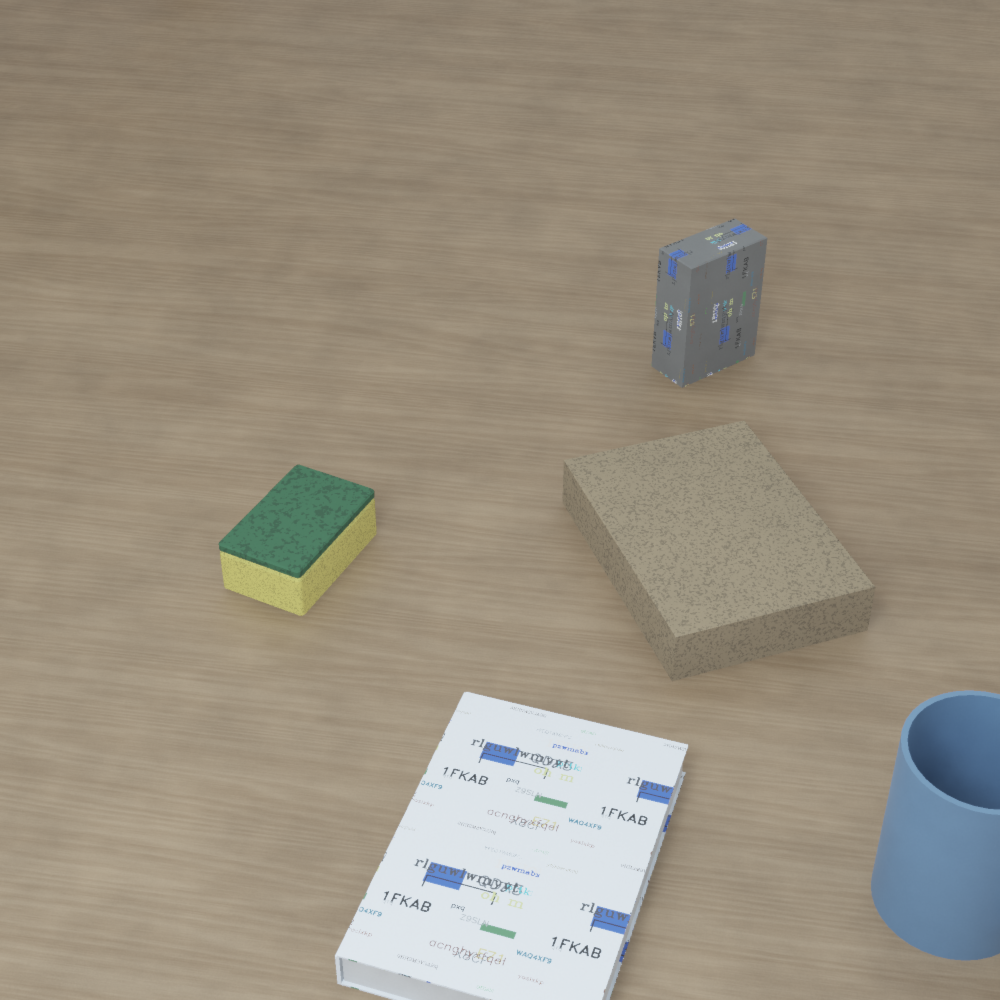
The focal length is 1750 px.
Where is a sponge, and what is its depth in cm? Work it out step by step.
Pixel: (298, 539)
Opposite edges: (246, 595), (348, 481)
Span in pixels = √((348 − 246)² + (595 − 481)²) = 153 px
Actual span ≈ 9.3 cm
Distance = focal length × actual span ÷ span in pixels = 1750 × 9.3 ÷ 153 = 106.4 cm
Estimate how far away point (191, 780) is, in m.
0.915
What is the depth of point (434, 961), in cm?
80.1
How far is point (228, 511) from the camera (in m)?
1.088
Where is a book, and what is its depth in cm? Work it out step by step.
Pixel: (516, 861)
Opposite edges: (399, 826), (640, 906)
Span in pixels = √((640 − 399)² + (906 − 826)²) = 254 px
Actual span ≈ 12.4 cm
Distance = focal length × actual span ÷ span in pixels = 1750 × 12.4 ÷ 254 = 85.4 cm
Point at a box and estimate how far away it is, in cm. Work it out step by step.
Pixel: (708, 301)
Opposite edges: (704, 377), (714, 226)
Span in pixels = √((714 − 704)² + (377 − 226)²) = 151 px
Actual span ≈ 10.3 cm
Distance = focal length × actual span ÷ span in pixels = 1750 × 10.3 ÷ 151 = 119.4 cm
